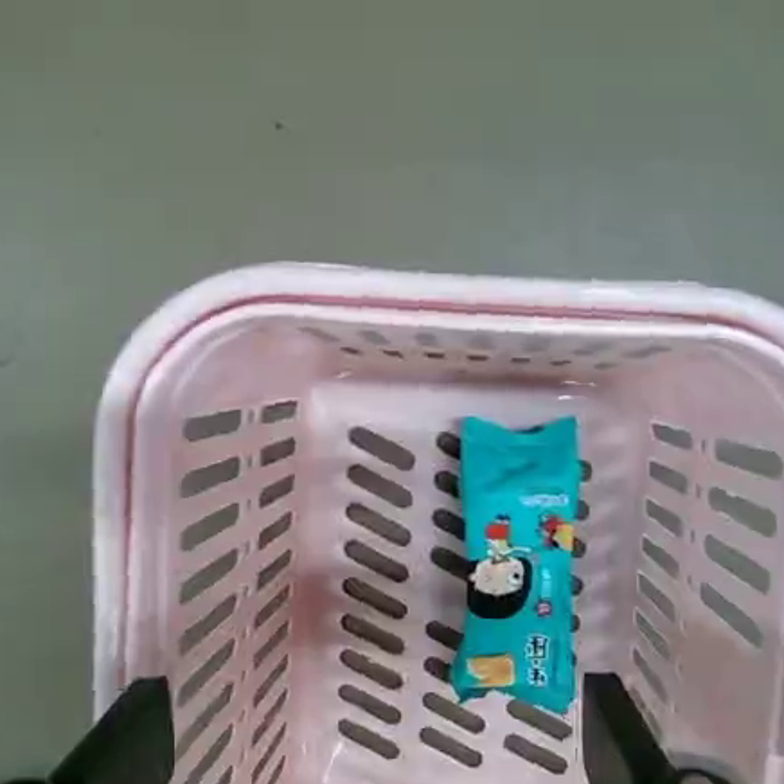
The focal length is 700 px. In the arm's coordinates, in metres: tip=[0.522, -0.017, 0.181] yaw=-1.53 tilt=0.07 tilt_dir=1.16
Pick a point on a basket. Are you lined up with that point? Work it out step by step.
Basket: pixel (281, 561)
Spot straight below the gripper: (428, 518)
Offset right in the picture: about -0.063 m
Offset up in the picture: about -0.012 m
Picture right, in the arm's axes = (cos(yaw), sin(yaw)) = (cos(-1.53), sin(-1.53)) = (0.041, -0.999)
Picture up, in the arm's axes = (-sin(yaw), cos(yaw)) = (0.999, 0.041)
Move = offset right * picture right + offset up * picture up = -0.063 * (0.041, -0.999) + (-0.012) * (0.999, 0.041) = (-0.015, 0.062) m
Goal = tip + move = (0.522, -0.017) + (-0.015, 0.062) = (0.507, 0.045) m
Length of the move = sqrt((-0.015)^2 + 0.062^2) = 0.064 m
Lined up (within 0.02 m)? 0.064 >= 0.02, so no
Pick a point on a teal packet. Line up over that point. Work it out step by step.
Teal packet: pixel (520, 475)
Spot straight below the gripper: (428, 518)
Offset right in the picture: about 0.040 m
Offset up in the picture: about 0.024 m
Picture right, in the arm's axes = (cos(yaw), sin(yaw)) = (cos(-1.53), sin(-1.53)) = (0.041, -0.999)
Picture up, in the arm's axes = (-sin(yaw), cos(yaw)) = (0.999, 0.041)
Move = offset right * picture right + offset up * picture up = 0.040 * (0.041, -0.999) + 0.024 * (0.999, 0.041) = (0.026, -0.039) m
Goal = tip + move = (0.522, -0.017) + (0.026, -0.039) = (0.548, -0.056) m
Length of the move = sqrt(0.026^2 + (-0.039)^2) = 0.047 m
Already lined up (within 0.02 m)? 0.047 >= 0.02, so no
